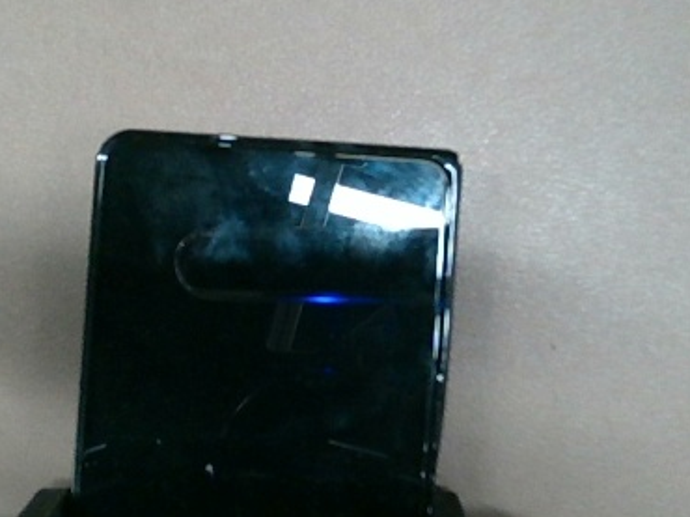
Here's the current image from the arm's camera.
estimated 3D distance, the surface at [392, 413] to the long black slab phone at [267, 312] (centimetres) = 3
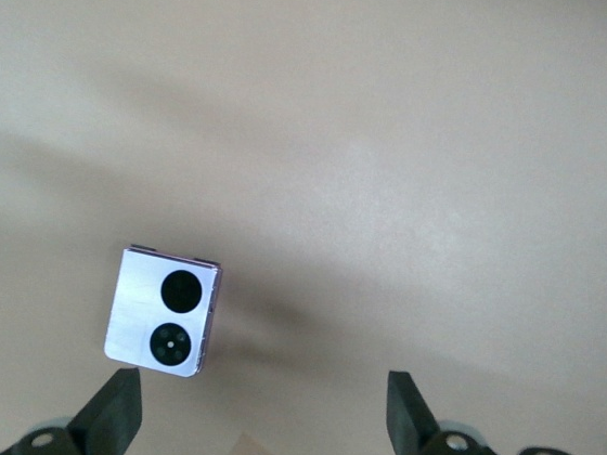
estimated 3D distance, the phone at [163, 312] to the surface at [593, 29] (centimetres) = 39
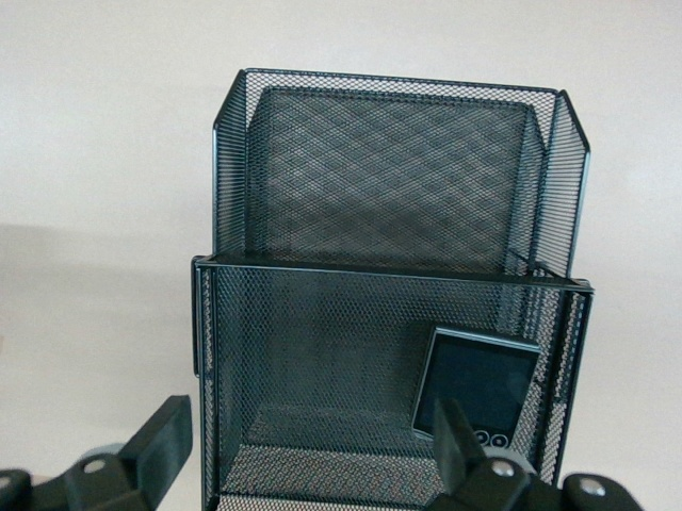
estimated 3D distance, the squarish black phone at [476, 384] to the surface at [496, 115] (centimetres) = 24
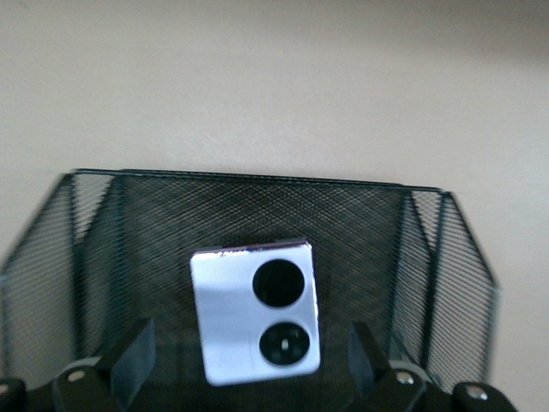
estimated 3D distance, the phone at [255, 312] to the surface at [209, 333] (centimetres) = 3
